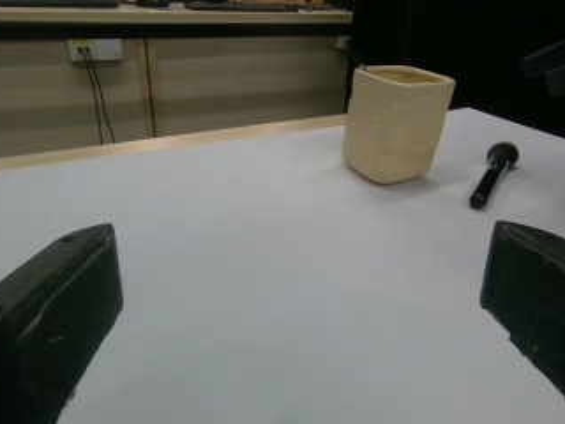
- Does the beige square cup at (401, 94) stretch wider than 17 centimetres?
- No
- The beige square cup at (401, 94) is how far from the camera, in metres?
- 0.356 metres
